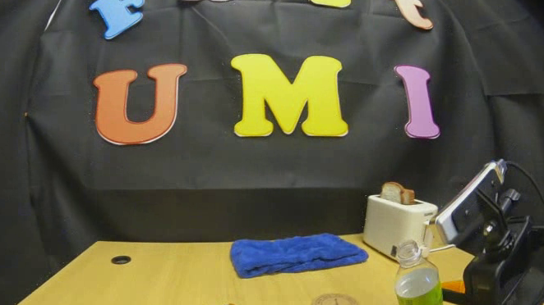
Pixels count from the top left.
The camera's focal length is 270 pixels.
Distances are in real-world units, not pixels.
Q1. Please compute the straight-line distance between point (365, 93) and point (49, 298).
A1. 98 cm

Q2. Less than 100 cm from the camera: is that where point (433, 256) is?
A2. yes

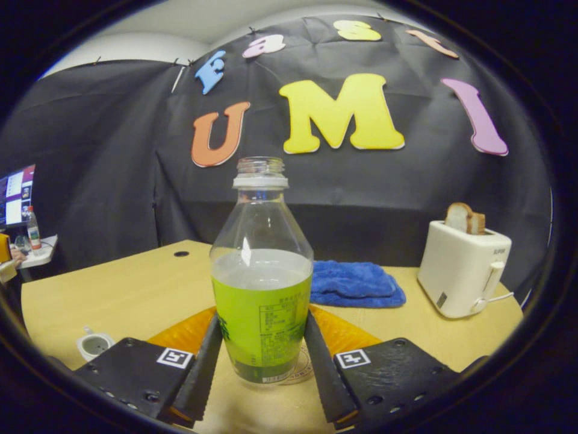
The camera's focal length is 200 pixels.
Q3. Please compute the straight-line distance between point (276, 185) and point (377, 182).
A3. 43 cm

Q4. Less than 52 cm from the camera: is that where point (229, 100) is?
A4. no

